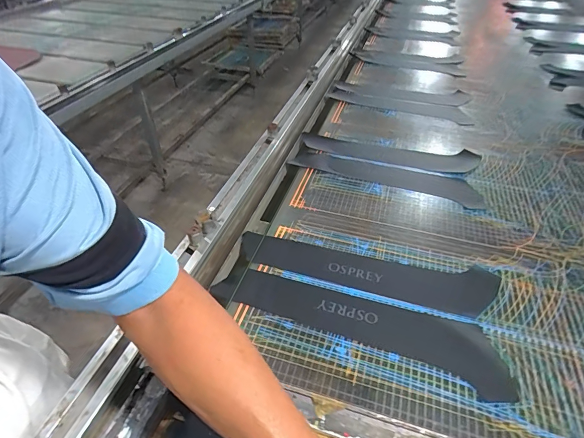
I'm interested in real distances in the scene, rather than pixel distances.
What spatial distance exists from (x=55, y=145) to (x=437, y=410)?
492 mm

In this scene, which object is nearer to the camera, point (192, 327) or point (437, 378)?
point (192, 327)

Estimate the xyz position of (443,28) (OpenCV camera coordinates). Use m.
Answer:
(0.825, -1.036, 1.949)

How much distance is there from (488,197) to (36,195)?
0.813 m

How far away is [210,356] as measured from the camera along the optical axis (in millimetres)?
288

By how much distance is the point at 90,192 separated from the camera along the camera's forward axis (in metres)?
0.251

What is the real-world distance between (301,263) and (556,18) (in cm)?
250.7

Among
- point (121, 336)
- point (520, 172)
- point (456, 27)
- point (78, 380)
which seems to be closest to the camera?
point (78, 380)

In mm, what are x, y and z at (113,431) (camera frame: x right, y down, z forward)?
(-202, 240, 405)

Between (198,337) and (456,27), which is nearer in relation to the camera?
(198,337)

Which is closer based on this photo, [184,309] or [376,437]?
[184,309]

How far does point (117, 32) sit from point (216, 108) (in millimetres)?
936

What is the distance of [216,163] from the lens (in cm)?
226.2

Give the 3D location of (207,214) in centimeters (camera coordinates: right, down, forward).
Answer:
(-15.2, -0.7, 64.5)

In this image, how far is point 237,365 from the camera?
0.949 ft

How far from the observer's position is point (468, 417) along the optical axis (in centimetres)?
44.3

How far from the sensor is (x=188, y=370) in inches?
11.25

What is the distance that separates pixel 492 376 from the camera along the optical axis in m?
0.479

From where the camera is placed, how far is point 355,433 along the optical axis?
1.322ft

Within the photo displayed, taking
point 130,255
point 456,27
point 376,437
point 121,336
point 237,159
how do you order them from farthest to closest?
point 237,159, point 456,27, point 121,336, point 376,437, point 130,255

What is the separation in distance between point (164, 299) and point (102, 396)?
23.6cm

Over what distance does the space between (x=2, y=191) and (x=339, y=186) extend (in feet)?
2.145

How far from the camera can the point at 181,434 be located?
424 mm
